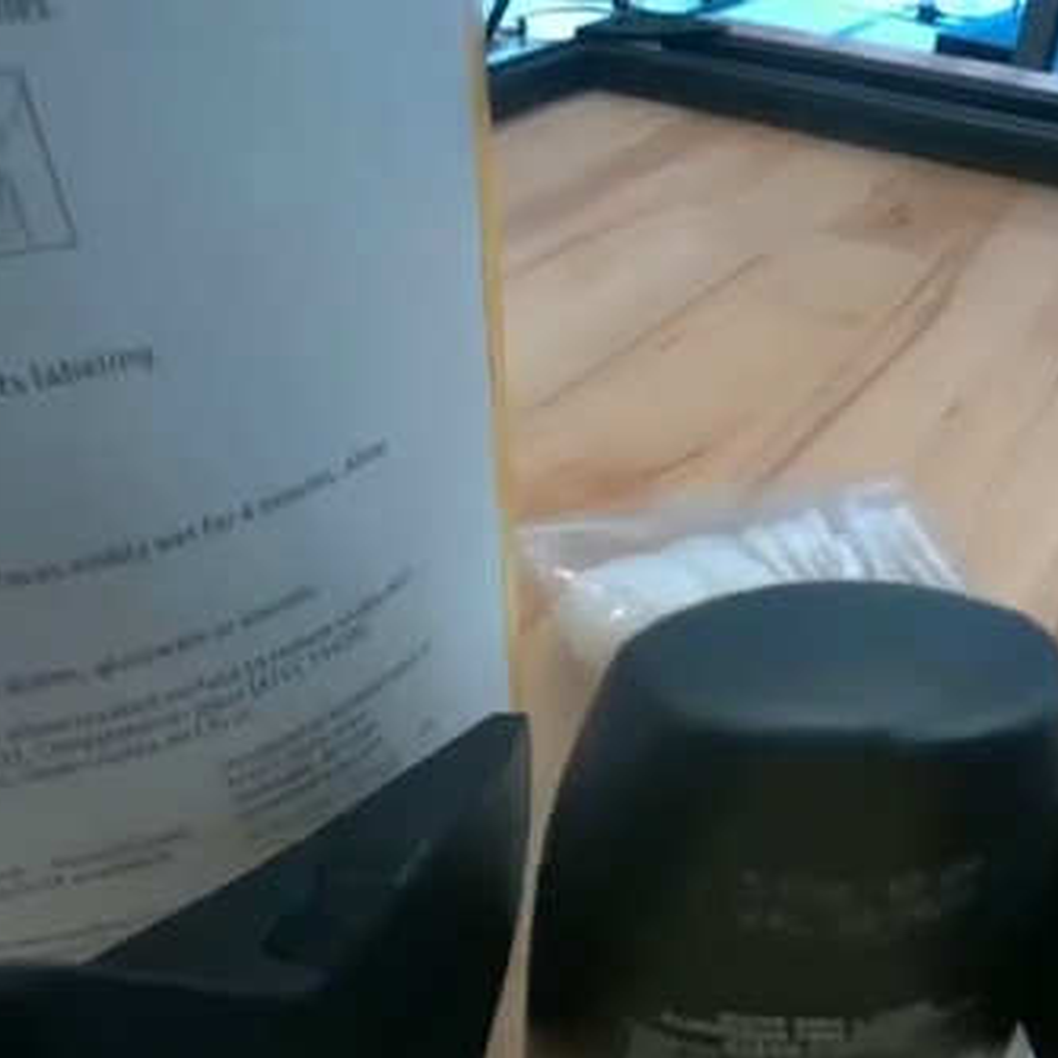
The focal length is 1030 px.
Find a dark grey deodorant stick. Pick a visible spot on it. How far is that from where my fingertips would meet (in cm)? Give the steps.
Where the fingertips would meet: pixel (763, 762), depth ≈ 11.0 cm
Dark grey deodorant stick: pixel (799, 862), depth ≈ 6.9 cm
Ahead = object depth - fingertip depth = 6.9 - 11.0 = -4.1 cm
Right of the fingertips ≈ -0.1 cm
Down from the fingertips ≈ 0.0 cm
Total distance = sqrt(ahead^2 + right^2 + down^2) = sqrt((-4.1)^2 + (-0.1)^2 + 0.0^2) = 4.1 cm
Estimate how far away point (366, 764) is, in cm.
11.3
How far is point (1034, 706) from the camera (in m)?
0.072
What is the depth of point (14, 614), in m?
0.080
